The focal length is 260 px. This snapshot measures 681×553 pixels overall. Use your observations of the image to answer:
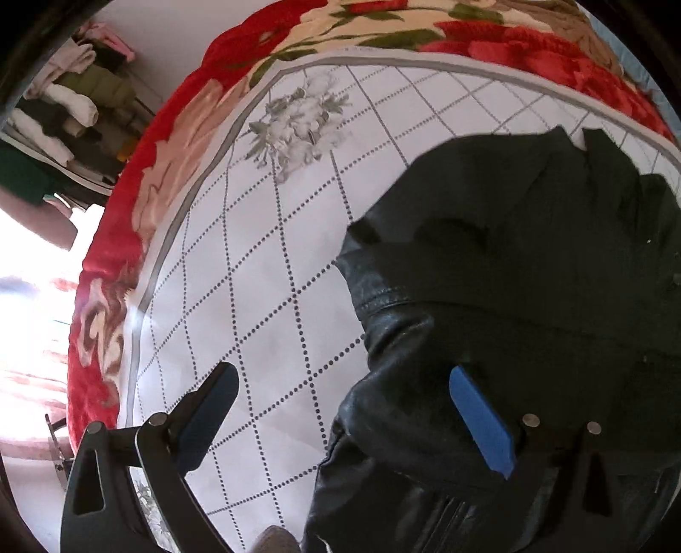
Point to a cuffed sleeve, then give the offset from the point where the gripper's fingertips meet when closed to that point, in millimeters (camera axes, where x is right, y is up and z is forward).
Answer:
(382, 298), offset (20, 29, 0)

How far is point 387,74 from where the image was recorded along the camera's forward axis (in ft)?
0.738

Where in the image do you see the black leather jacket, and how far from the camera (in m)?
(532, 263), 0.132 m

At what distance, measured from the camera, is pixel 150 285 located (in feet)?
0.771

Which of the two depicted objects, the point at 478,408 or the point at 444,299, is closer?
the point at 478,408

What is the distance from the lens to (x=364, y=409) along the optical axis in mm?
113

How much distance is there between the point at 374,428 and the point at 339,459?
52mm

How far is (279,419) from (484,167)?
0.754ft

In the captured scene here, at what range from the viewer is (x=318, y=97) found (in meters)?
0.240

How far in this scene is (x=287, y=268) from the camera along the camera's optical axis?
19.3 cm

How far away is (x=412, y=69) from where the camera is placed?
218 millimetres

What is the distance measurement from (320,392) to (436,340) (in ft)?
0.301

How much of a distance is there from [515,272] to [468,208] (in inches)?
1.95

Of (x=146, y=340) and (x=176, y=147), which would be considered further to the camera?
(x=176, y=147)

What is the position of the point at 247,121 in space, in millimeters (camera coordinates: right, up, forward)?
(-121, 208, 263)

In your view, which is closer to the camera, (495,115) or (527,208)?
(527,208)

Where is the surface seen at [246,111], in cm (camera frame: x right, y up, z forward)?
(-13.0, 23.5, 27.1)

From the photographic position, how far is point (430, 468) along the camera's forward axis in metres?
0.097

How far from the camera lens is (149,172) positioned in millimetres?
301

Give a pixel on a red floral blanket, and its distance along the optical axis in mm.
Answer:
(141, 191), 294 mm
